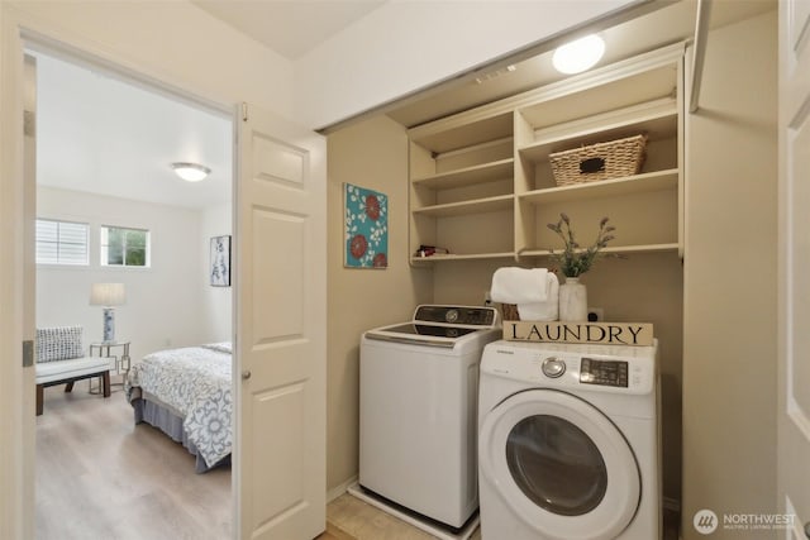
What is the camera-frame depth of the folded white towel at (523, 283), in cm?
181.3
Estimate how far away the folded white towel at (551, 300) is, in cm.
177.9
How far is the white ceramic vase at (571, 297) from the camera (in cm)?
177.6
